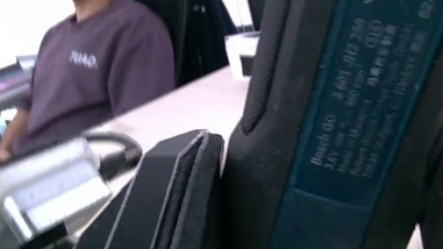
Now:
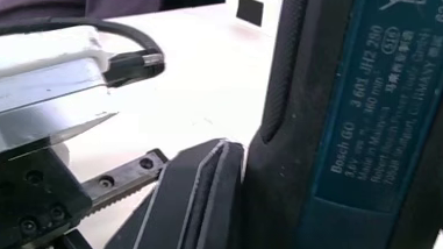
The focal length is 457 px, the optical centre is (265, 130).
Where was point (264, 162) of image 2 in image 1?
on the gripper
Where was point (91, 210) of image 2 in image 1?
out of view
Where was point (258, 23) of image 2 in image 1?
hidden
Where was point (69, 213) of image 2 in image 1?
out of view
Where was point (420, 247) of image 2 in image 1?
on the gripper
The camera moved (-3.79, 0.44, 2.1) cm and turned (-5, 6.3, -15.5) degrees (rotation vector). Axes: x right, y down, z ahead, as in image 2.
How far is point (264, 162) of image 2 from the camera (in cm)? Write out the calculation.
In image 1: it moves with the camera, so can't triangulate
Estimated depth ≈ 7.7 cm
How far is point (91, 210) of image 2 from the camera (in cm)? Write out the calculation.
In image 1: out of view, so can't triangulate
Estimated depth ≈ 16.2 cm
